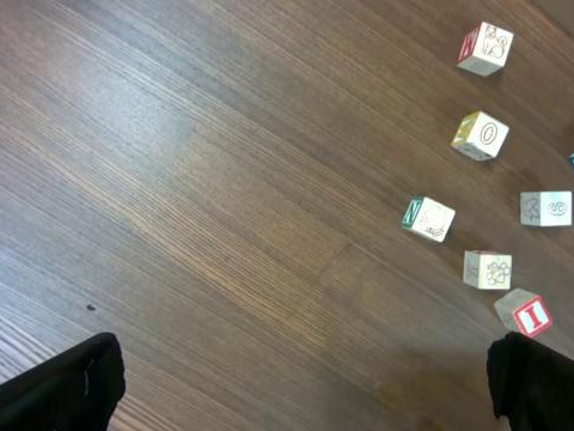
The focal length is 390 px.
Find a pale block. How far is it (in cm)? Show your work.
Position in the image: (544, 205)
Opposite edges: (546, 192), (546, 225)
Size in pixels = 225 - 192 = 33 px
Physical size ≈ 3.0 cm
Distance = focal length × physical size / size in pixels = 390 × 3.0 / 33 = 35.5 cm
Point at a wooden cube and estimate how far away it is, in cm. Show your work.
Position in the image: (486, 48)
Opposite edges: (464, 41), (506, 58)
Size in pixels = √((506 - 464)² + (58 - 41)²) = 45 px
Physical size ≈ 4.0 cm
Distance = focal length × physical size / size in pixels = 390 × 4.0 / 45 = 34.7 cm
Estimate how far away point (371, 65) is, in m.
0.349
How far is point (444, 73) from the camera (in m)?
0.357
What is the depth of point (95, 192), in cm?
32.5
